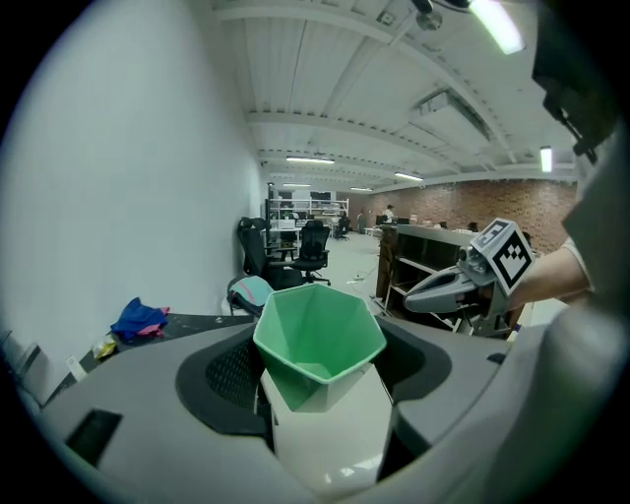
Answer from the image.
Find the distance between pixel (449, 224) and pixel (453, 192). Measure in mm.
approximately 1061 millimeters
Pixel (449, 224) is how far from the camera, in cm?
approximately 388.0 centimeters
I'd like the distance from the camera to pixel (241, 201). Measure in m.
approximately 2.178 meters
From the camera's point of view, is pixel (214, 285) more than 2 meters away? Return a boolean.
false
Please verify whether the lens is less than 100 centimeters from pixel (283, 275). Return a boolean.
false
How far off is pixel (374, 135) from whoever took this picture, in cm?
approximately 242.1 centimeters
